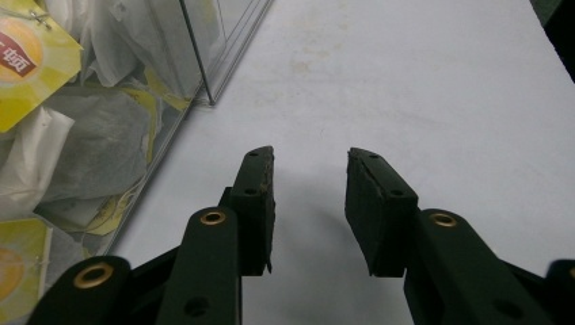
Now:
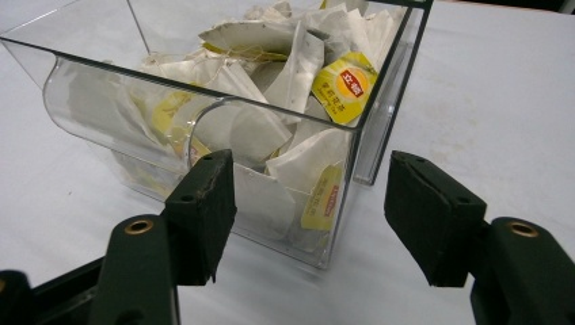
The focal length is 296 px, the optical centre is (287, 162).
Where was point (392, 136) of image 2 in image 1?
[250, 51]
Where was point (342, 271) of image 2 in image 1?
[163, 207]
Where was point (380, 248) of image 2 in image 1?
[214, 174]
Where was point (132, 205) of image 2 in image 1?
out of view
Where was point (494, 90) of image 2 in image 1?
out of view
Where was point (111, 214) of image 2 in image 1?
out of view
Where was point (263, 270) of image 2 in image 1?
hidden
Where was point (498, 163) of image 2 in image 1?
[364, 65]
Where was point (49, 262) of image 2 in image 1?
out of view
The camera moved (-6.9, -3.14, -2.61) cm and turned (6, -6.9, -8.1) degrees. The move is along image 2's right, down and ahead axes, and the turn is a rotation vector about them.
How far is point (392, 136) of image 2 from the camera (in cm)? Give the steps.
Same point in image 1: (250, 51)
Lens distortion: small
Corrected for the turn = (250, 51) rotated by (-6, 6.9, 8.1) degrees = (300, 84)
Shift in x = 300 - 392 = -92 px
Pixels from centre = 300 - 287 = 13 px
Depth = (focal length × move right - pixels from centre × move ahead) / shift = (296 × (-6.9) - 13 × (-2.61)) / (-92) = (-2042.4 - (-33.93)) / (-92) = -2008.47 / (-92) = 21.8 cm
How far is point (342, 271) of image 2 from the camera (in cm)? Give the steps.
Same point in image 1: (163, 207)
Lens distortion: small
Corrected for the turn = (163, 207) rotated by (-6, 6.9, 8.1) degrees = (194, 221)
Shift in x = 194 - 342 = -148 px
Pixels from centre = 194 - 287 = -93 px
Depth = (focal length × move right - pixels from centre × move ahead) / shift = (296 × (-6.9) - (-93) × (-2.61)) / (-148) = (-2042.4 - 242.73) / (-148) = -2285.13 / (-148) = 15.4 cm
